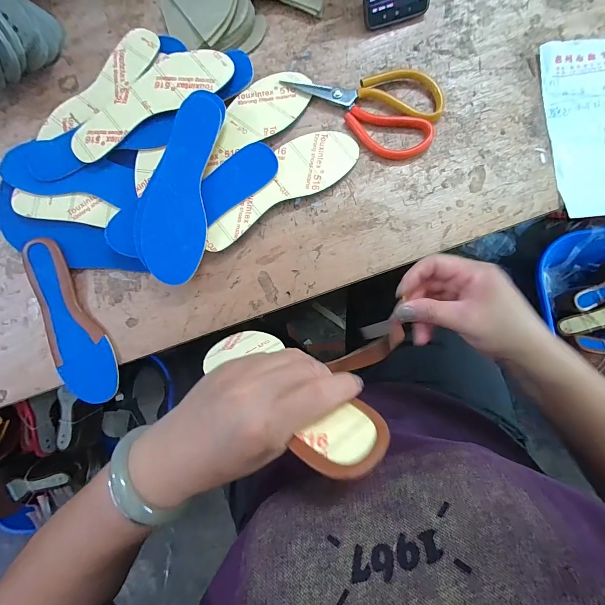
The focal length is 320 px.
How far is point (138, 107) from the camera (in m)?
0.39
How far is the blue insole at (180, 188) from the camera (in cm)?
36.7
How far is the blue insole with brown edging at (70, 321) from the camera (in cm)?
39.1
